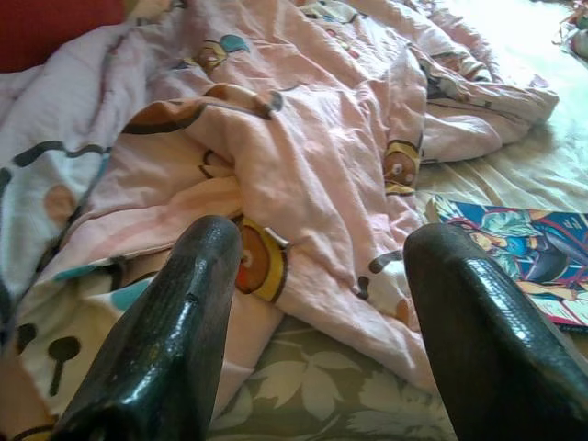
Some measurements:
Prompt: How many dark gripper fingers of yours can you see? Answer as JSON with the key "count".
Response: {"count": 2}

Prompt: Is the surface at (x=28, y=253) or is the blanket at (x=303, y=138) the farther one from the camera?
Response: blanket at (x=303, y=138)

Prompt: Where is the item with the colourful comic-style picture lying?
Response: It is lying on the pale sheet, next to the pink cartoon blanket.

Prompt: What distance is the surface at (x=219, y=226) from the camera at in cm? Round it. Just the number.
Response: 10

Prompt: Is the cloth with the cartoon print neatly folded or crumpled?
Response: Crumpled, not folded

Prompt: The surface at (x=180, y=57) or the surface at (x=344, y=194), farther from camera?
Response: surface at (x=180, y=57)

